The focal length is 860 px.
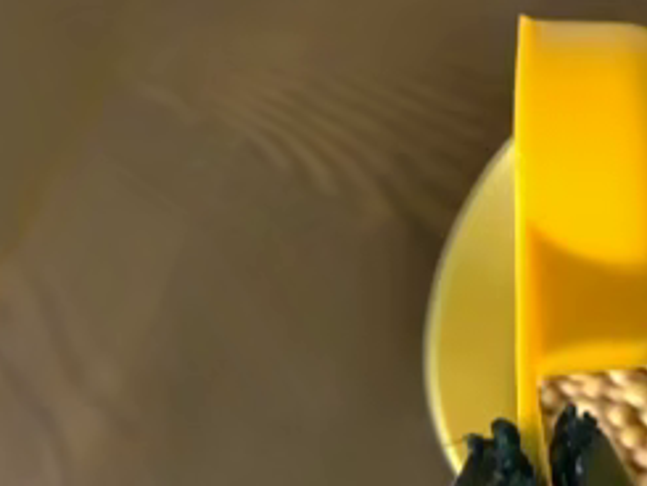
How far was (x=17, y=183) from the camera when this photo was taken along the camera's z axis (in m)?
0.893

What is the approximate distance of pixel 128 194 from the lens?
710 millimetres

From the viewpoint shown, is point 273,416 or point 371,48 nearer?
point 273,416

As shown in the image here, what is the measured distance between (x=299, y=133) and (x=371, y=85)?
0.063 m

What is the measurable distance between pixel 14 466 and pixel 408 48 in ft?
1.384

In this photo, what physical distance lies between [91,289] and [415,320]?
1.239 ft

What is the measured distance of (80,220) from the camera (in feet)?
2.535

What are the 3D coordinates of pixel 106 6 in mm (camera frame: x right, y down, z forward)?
(-201, -228, 876)

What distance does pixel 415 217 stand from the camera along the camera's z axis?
1.316 ft

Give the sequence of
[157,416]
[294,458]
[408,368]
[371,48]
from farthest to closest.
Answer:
[157,416] → [371,48] → [294,458] → [408,368]

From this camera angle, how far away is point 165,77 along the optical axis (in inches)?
29.64

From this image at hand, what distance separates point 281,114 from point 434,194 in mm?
186

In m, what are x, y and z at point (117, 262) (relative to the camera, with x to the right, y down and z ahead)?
(-0.143, 0.013, 0.670)

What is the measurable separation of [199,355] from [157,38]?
39.1 cm

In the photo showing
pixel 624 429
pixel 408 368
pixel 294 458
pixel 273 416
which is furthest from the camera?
pixel 273 416

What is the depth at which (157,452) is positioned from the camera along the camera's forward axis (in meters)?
0.513

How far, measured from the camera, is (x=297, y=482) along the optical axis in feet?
1.312

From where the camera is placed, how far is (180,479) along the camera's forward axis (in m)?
0.482

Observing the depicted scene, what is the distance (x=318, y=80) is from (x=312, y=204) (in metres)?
0.093

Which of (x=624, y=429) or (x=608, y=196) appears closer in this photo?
(x=608, y=196)

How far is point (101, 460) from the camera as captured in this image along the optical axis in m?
0.564

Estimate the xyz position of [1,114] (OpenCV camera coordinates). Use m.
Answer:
(-0.289, -0.120, 0.870)
